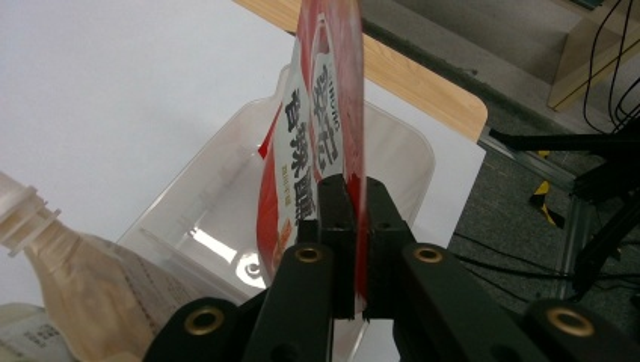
what's the real distance the point at (568, 92) to the point at (29, 242) Roughly 157.4 cm
Could you work out the distance between the point at (20, 47) and the point at (453, 184)? Roughly 43.1 cm
Can you tell how far the point at (20, 47) is from the camera? Roughly 30.6 cm
Is it the point at (113, 150) or the point at (29, 242) that's farther from the camera? The point at (113, 150)
